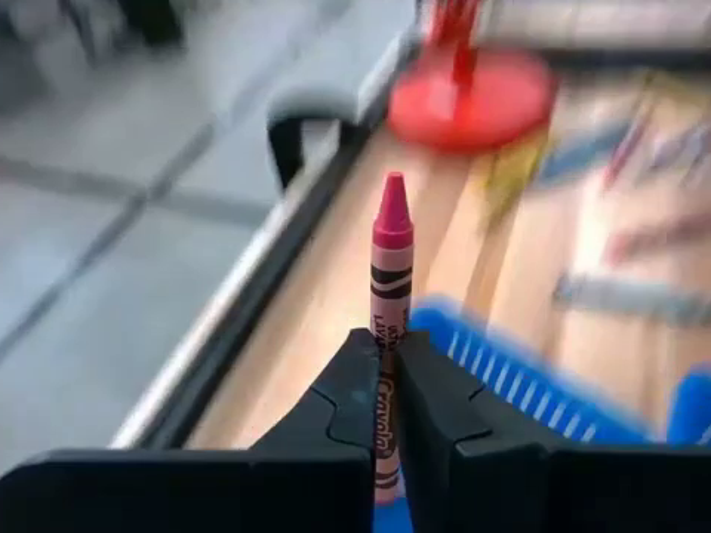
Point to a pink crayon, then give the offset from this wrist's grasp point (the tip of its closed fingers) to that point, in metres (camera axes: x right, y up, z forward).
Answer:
[390, 282], offset (0.001, 0.017, -0.016)

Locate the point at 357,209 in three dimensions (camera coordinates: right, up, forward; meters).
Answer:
(0.001, 0.046, 0.385)

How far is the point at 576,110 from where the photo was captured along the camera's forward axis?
43.4 centimetres

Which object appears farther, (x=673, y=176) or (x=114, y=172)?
(x=114, y=172)

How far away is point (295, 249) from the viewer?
0.353 metres

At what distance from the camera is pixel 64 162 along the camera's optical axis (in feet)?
7.335

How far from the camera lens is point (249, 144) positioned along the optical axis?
82.65 inches

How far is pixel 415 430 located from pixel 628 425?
158mm

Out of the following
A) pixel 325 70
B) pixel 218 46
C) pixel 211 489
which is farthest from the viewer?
pixel 218 46

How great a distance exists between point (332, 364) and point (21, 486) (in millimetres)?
56

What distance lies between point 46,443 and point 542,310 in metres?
1.385

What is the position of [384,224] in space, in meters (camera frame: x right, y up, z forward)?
(0.005, 0.008, 0.089)

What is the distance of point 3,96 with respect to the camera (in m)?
2.881

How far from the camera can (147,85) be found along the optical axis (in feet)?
8.861

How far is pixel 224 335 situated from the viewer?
0.993 feet

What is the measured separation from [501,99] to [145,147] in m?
2.150

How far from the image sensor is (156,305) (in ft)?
4.957

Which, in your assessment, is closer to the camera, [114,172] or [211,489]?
[211,489]
